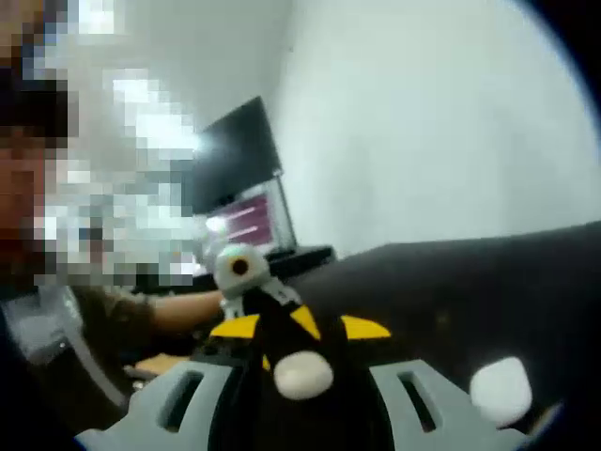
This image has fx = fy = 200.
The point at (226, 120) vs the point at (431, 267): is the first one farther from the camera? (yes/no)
Yes.
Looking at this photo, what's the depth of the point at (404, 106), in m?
0.491
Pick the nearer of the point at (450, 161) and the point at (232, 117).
point at (450, 161)
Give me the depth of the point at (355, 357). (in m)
0.063
